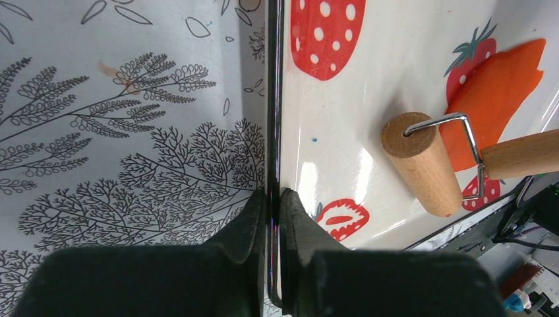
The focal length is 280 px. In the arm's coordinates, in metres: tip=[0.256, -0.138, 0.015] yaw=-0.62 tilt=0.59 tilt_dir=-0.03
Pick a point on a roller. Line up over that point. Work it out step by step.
Roller: pixel (523, 156)
Spot straight below the gripper: (271, 190)
Gap right in the picture ≈ 0.137 m
Gap up in the picture ≈ 0.012 m
Picture right, in the arm's axes = (cos(yaw), sin(yaw)) = (cos(-0.62), sin(-0.62)) = (0.814, -0.581)
Picture up, in the arm's axes = (-sin(yaw), cos(yaw)) = (0.581, 0.814)
Move = gap right × picture right + gap up × picture up = 0.137 × (0.814, -0.581) + 0.012 × (0.581, 0.814) = (0.118, -0.070) m
New position = tip + move = (0.256, -0.138) + (0.118, -0.070) = (0.374, -0.208) m
Length of the move = √(0.118² + (-0.070)²) = 0.137 m
Lined up to begin with (within 0.02 m)? 0.137 ≥ 0.02, so no
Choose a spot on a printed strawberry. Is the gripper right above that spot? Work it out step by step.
Printed strawberry: pixel (327, 20)
Spot straight below the gripper: (271, 190)
Gap right in the picture ≈ 0.027 m
Gap up in the picture ≈ 0.083 m
Picture right, in the arm's axes = (cos(yaw), sin(yaw)) = (cos(-0.62), sin(-0.62)) = (0.814, -0.581)
Picture up, in the arm's axes = (-sin(yaw), cos(yaw)) = (0.581, 0.814)
Move = gap right × picture right + gap up × picture up = 0.027 × (0.814, -0.581) + 0.083 × (0.581, 0.814) = (0.070, 0.052) m
New position = tip + move = (0.256, -0.138) + (0.070, 0.052) = (0.326, -0.086) m
Length of the move = √(0.070² + 0.052²) = 0.087 m
Lined up (within 0.02 m)? 0.087 ≥ 0.02, so no
